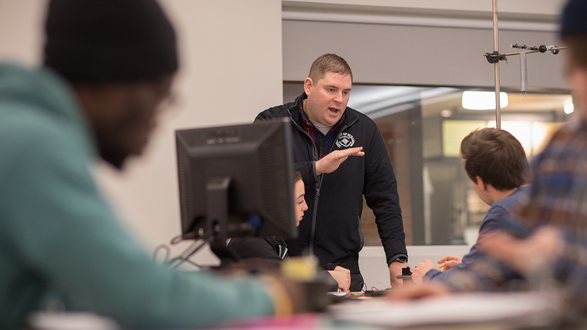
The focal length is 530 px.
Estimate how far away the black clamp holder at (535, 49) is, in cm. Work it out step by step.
Edges: (510, 44), (559, 50)
Physical size: about 22.6 cm
Size in the image = sqrt((559 - 510)^2 + (50 - 44)^2) = 49 px
Depth = focal length * physical size / size in the image = 530 * 22.6 / 49 = 244.4 cm
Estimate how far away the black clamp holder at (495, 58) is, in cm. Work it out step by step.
Edges: (484, 57), (506, 56)
Physical size: about 10.1 cm
Size in the image = sqrt((506 - 484)^2 + (57 - 56)^2) = 22 px
Depth = focal length * physical size / size in the image = 530 * 10.1 / 22 = 243.3 cm
